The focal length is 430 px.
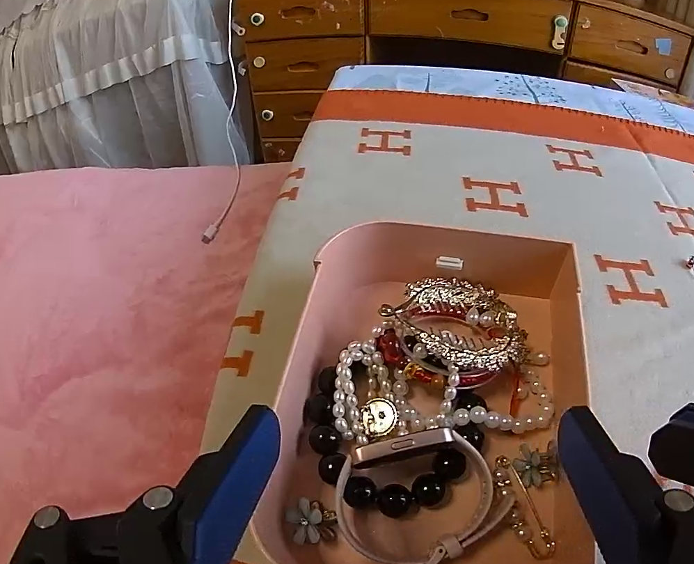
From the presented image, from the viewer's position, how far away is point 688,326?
21.3 cm

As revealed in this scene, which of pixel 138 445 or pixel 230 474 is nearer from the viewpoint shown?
pixel 230 474

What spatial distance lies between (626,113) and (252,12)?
926 mm

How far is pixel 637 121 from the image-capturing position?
402mm

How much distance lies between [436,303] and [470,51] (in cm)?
96.1

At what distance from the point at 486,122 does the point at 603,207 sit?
153 mm

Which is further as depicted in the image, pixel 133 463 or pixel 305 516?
pixel 133 463

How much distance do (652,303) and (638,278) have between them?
2.2 centimetres

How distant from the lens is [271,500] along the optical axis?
0.520 ft

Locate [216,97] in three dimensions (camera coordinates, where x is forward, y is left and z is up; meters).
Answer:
(1.097, 0.384, 0.518)

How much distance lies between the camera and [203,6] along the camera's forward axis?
37.12 inches

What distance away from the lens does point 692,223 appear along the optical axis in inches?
10.88

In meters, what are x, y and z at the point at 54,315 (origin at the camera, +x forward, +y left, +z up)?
(0.450, 0.374, -0.037)

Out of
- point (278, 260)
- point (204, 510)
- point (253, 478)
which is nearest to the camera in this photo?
point (204, 510)

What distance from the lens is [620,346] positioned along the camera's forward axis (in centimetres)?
21.2

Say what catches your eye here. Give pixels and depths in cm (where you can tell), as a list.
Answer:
- pale strap (487, 491): 15.4 cm
- blanket (486, 197): 30.9 cm
- wooden dresser (458, 16): 85.6 cm
- white charging cable (228, 134)
- pink jewelry box (580, 357): 16.6 cm
- black bead bracelet (395, 493)

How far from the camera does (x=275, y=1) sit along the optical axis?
904mm

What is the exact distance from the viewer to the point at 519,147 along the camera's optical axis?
357mm
